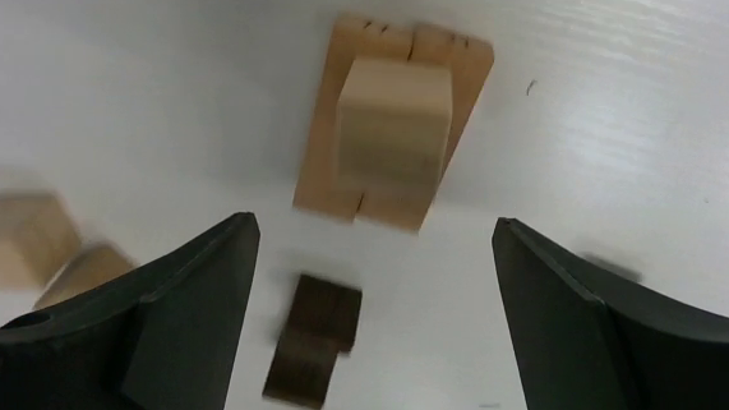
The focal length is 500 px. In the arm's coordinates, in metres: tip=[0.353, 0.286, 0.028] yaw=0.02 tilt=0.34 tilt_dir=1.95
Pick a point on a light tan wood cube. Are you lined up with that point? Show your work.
Light tan wood cube: at (21, 236)
Spot straight below the gripper: (387, 149)
Offset right in the image ≈ -0.145 m
Offset up in the image ≈ -0.037 m
Image right, in the arm's axes = (cos(yaw), sin(yaw)) = (cos(0.02), sin(0.02)) = (1.000, 0.020)
Image up, in the arm's axes = (-sin(yaw), cos(yaw)) = (-0.020, 1.000)
Move = offset right · image right + offset up · image up = -0.145 · (1.000, 0.020) + (-0.037) · (-0.020, 1.000) = (-0.144, -0.040) m
Goal = tip + move = (0.353, 0.286) + (-0.144, -0.040) = (0.209, 0.246) m
Length of the move = √((-0.144)² + (-0.040)²) = 0.149 m
Lined up (within 0.02 m)? 0.149 ≥ 0.02, so no
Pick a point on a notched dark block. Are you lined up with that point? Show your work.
Notched dark block: at (324, 312)
Spot straight below the gripper: (387, 149)
Offset right in the image ≈ -0.024 m
Offset up in the image ≈ -0.075 m
Image right, in the arm's axes = (cos(yaw), sin(yaw)) = (cos(0.02), sin(0.02)) = (1.000, 0.020)
Image up, in the arm's axes = (-sin(yaw), cos(yaw)) = (-0.020, 1.000)
Move = offset right · image right + offset up · image up = -0.024 · (1.000, 0.020) + (-0.075) · (-0.020, 1.000) = (-0.022, -0.075) m
Goal = tip + move = (0.353, 0.286) + (-0.022, -0.075) = (0.331, 0.211) m
Length of the move = √((-0.022)² + (-0.075)²) = 0.078 m
Lined up (within 0.02 m)? 0.078 ≥ 0.02, so no
